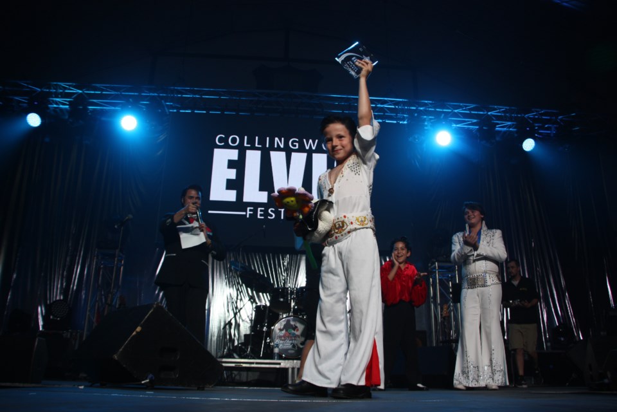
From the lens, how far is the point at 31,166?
8875 millimetres

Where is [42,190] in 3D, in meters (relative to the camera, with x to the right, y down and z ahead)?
(-4.75, -0.27, 8.77)

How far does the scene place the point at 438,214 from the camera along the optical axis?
9.15m

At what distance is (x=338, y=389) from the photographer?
8.01 feet

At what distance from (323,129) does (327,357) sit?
4.19 ft

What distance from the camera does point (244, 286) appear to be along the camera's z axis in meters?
8.52

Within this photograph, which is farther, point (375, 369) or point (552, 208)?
point (552, 208)

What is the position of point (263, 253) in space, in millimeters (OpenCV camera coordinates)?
(-794, 828, 8633)

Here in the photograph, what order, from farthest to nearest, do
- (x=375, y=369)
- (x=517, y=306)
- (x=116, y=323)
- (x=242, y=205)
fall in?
1. (x=242, y=205)
2. (x=517, y=306)
3. (x=116, y=323)
4. (x=375, y=369)

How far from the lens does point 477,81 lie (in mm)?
9688

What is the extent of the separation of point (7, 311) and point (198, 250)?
5508 millimetres

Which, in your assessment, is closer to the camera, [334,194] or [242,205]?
[334,194]

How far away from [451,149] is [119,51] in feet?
21.4

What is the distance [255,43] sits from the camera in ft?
32.6

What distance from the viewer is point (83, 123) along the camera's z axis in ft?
28.7

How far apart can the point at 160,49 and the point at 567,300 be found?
8.97 m

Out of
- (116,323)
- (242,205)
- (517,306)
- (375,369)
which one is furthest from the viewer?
(242,205)

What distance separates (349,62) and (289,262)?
6.09m

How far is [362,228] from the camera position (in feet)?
8.60

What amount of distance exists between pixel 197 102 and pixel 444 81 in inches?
195

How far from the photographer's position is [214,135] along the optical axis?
8984 millimetres

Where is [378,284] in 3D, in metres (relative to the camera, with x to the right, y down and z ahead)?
(0.37, 0.41, 2.59)

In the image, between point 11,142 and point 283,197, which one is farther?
point 11,142
